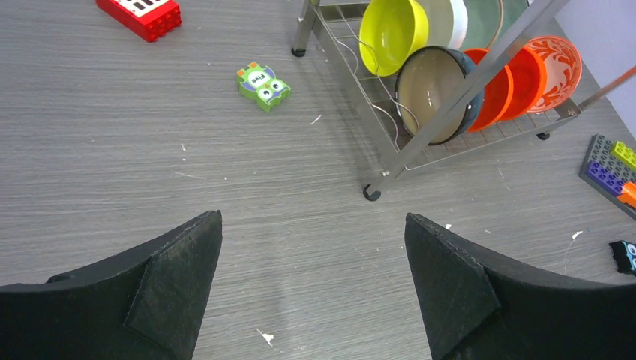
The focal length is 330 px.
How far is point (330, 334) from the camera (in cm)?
35.4
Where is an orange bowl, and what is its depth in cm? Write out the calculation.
Pixel: (553, 48)
Endpoints: (554, 36), (555, 106)
Size in pixels = sqrt((555 - 554)^2 + (106 - 36)^2) = 70 px
Physical size ≈ 10.2 cm
Depth = focal length * physical size / size in pixels = 330 * 10.2 / 70 = 48.1 cm
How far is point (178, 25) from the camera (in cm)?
48.1
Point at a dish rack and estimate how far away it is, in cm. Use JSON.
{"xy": [409, 157], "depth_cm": 35.6}
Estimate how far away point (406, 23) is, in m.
0.45
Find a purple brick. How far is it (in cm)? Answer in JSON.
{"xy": [597, 172], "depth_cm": 55.0}
